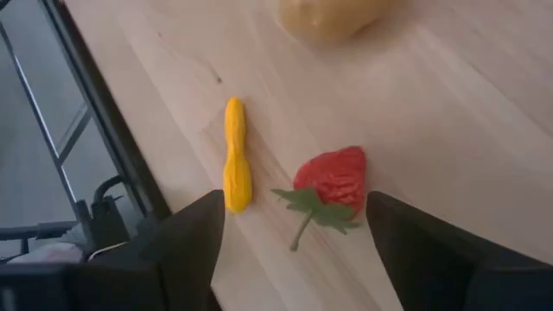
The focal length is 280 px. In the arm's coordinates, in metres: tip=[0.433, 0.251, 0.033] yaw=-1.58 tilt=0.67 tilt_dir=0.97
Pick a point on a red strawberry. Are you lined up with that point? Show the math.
Red strawberry: pixel (333, 183)
Spot straight below the gripper: (321, 194)
Gap right in the picture ≈ 0.005 m
Gap up in the picture ≈ 0.005 m
Picture right, in the arm's axes = (cos(yaw), sin(yaw)) = (cos(-1.58), sin(-1.58)) = (-0.009, -1.000)
Picture up, in the arm's axes = (-sin(yaw), cos(yaw)) = (1.000, -0.009)
Move = gap right × picture right + gap up × picture up = 0.005 × (-0.009, -1.000) + 0.005 × (1.000, -0.009) = (0.005, -0.005) m
New position = tip + move = (0.433, 0.251) + (0.005, -0.005) = (0.438, 0.246) m
Distance to move = √(0.005² + (-0.005)²) = 0.007 m
Lined up (within 0.02 m)? 0.007 < 0.02, so yes
